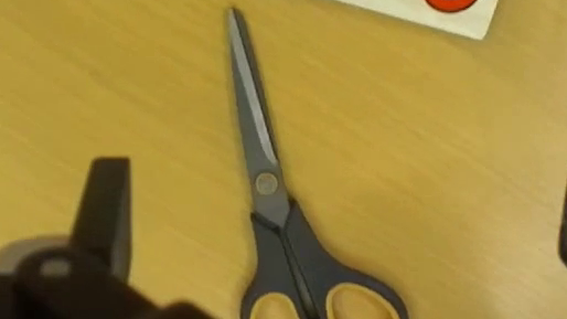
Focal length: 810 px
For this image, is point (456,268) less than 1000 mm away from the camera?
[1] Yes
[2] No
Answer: 1
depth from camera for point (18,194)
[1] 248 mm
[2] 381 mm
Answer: 2
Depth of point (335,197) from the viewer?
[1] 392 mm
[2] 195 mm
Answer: 1
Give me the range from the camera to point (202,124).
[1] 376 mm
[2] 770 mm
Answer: 1
